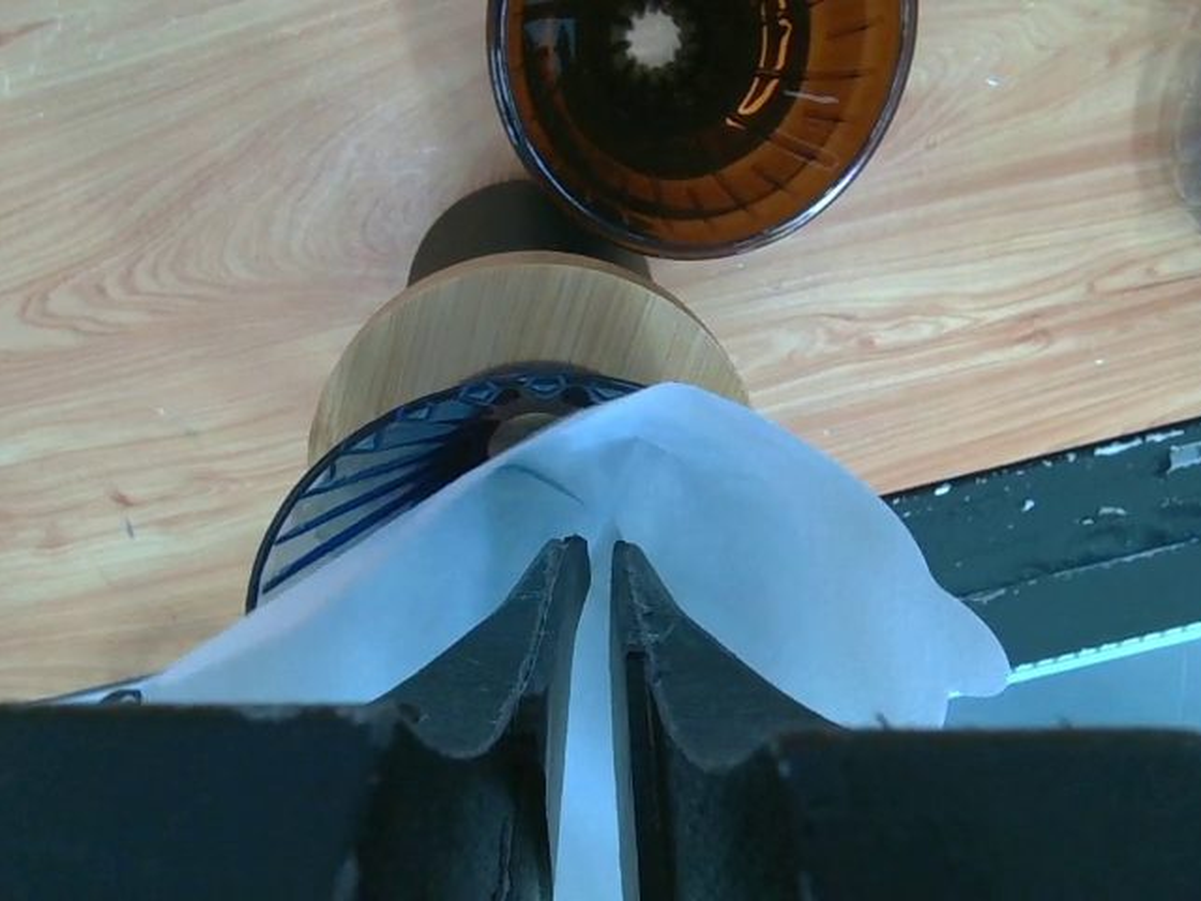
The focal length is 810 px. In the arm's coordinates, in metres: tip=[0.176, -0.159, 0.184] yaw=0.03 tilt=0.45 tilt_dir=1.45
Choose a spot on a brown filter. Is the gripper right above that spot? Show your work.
Brown filter: pixel (697, 111)
Going straight down, the gripper lands at: (559, 304)
Gap right in the picture ≈ 0.043 m
Gap up in the picture ≈ 0.070 m
Picture right, in the arm's axes = (cos(yaw), sin(yaw)) = (cos(0.03), sin(0.03)) = (1.000, 0.030)
Picture up, in the arm's axes = (-sin(yaw), cos(yaw)) = (-0.030, 1.000)
Move = gap right · picture right + gap up · picture up = 0.043 · (1.000, 0.030) + 0.070 · (-0.030, 1.000) = (0.041, 0.071) m
Target = tip + move = (0.176, -0.159) + (0.041, 0.071) = (0.217, -0.088) m
Distance to move = √(0.041² + 0.071²) = 0.082 m
Lined up (within 0.02 m)? 0.082 ≥ 0.02, so no
